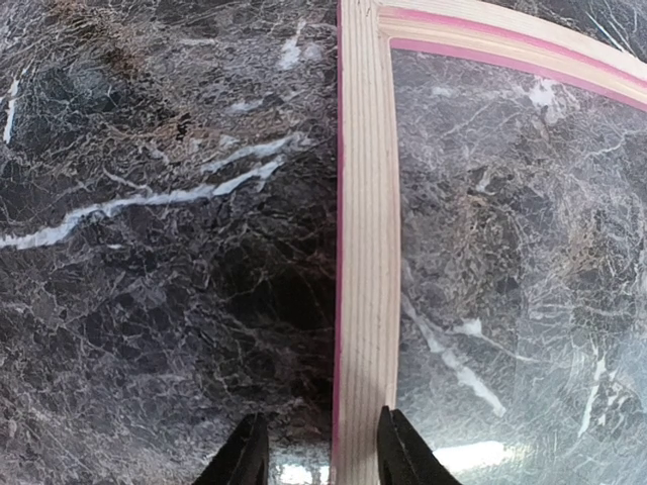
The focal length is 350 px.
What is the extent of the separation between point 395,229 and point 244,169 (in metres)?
0.057

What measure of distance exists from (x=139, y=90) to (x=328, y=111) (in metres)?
0.080

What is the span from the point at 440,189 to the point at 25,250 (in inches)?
6.93

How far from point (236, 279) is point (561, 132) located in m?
0.153

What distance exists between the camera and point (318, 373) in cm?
11.5

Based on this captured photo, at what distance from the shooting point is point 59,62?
12.5 centimetres

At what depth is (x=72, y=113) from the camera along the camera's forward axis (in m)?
0.123

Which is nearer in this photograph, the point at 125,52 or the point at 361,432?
the point at 361,432

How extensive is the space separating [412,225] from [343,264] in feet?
0.103

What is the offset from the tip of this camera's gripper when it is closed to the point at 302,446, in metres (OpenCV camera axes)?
(-0.007, 0.020, 0.020)

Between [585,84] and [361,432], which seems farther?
[585,84]

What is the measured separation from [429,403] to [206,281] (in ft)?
0.303

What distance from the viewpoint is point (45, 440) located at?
0.358 ft

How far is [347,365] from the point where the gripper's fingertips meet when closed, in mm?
21

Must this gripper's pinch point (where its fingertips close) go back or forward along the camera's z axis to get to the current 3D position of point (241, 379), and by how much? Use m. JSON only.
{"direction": "forward", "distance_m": 0.022}

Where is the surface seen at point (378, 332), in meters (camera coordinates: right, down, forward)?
(0.020, 0.028, 0.105)

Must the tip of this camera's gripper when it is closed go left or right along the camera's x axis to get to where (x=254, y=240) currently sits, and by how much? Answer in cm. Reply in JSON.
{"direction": "left", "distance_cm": 2.3}

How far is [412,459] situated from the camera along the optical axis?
0.064m

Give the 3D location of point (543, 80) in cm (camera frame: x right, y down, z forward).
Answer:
(10.9, -7.8, 12.7)

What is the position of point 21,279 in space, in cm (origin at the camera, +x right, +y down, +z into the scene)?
(-13.1, 1.6, 11.6)

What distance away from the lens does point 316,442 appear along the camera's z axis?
0.113 metres

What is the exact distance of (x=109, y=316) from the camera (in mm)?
115

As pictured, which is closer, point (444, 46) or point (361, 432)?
point (361, 432)

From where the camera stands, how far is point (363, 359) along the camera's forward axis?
10.4 cm

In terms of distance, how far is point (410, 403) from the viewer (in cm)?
11.4
